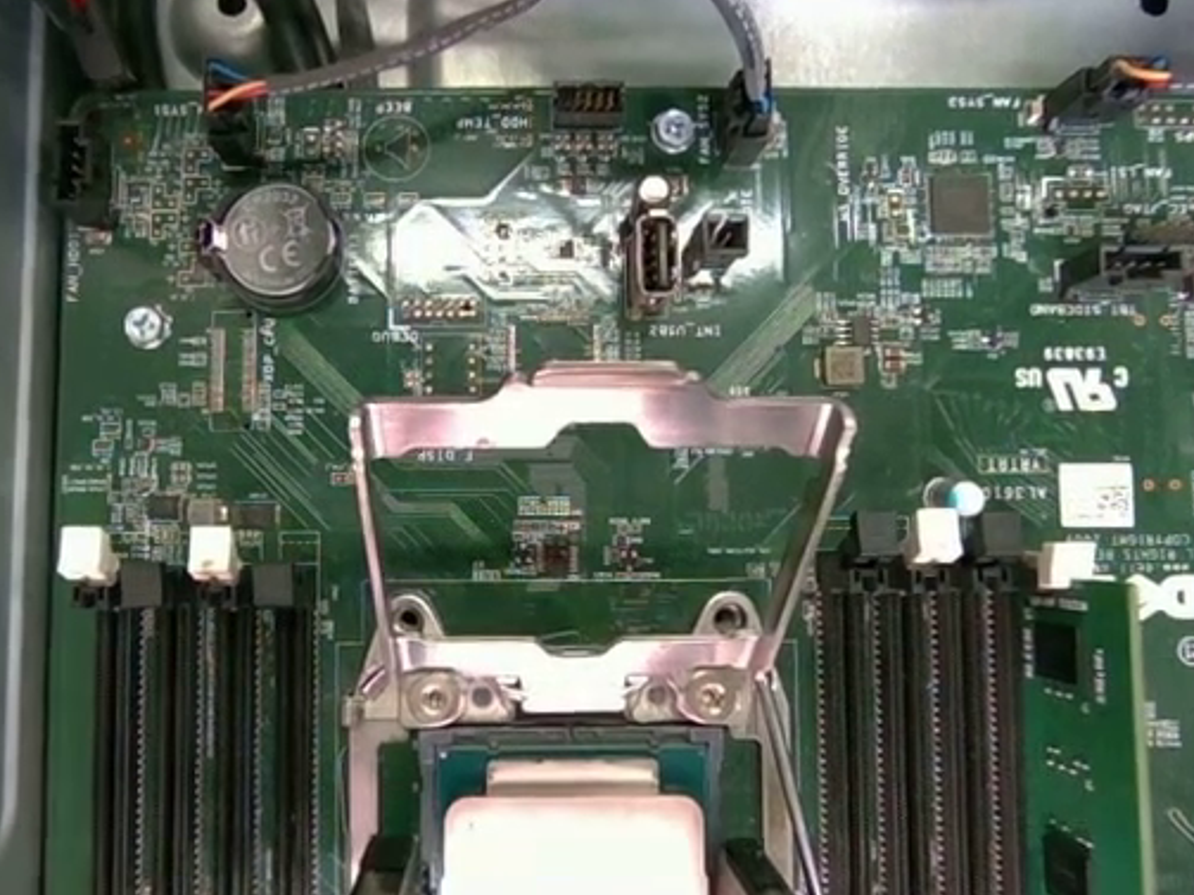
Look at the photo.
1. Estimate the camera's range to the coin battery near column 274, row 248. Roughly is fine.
0.16 m.
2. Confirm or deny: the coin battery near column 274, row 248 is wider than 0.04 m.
No.
